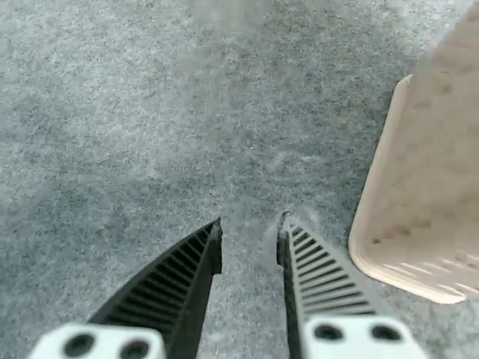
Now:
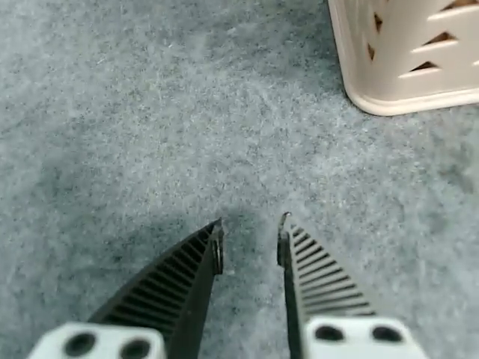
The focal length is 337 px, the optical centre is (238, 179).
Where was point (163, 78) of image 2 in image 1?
[237, 174]
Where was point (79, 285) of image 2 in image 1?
hidden
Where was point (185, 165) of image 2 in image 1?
[235, 258]
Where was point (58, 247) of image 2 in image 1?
[108, 290]
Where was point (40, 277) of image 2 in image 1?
[85, 311]
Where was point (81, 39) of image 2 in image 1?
[177, 108]
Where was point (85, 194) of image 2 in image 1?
[145, 251]
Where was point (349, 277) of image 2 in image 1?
on the gripper
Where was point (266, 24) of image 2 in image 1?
[333, 163]
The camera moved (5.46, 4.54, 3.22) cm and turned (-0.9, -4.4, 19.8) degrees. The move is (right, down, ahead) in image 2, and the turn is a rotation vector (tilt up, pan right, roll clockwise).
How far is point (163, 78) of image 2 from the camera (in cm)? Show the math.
Same point in image 1: (237, 174)
Lens distortion: small
With the camera's turn undone = (237, 174) rotated by (0.9, 4.4, -19.8) degrees = (260, 165)
Shift in x = 260 − 163 = 97 px
Pixels from centre = 260 − 238 = 22 px
Depth = (focal length × move right − pixels from centre × move ahead) ÷ shift = (337 × 5.46 − 22 × 3.22) ÷ 97 = (1840.02 − 70.84) ÷ 97 = 1769.18 ÷ 97 = 18.2 cm
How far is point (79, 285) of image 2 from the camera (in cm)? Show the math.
Same point in image 1: hidden, so can't triangulate
Depth by eye ≈ 15.8 cm
